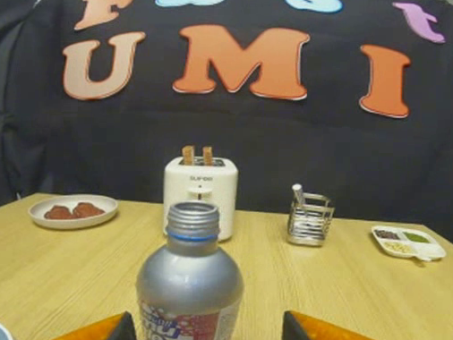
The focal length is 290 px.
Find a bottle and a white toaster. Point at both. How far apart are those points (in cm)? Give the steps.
Bottle: at (190, 284), depth ≈ 15.7 cm
White toaster: at (198, 181), depth ≈ 54.5 cm
Gap across the image ≈ 11.1 cm
Depth gap = 54.5 − 15.7 = 38.8 cm
Distance = √(gap across the image² + depth gap²) = √(11.1² + 38.8²) = 40.4 cm
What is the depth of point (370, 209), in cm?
73.3
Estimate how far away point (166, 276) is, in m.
0.160
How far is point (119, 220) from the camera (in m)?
0.650
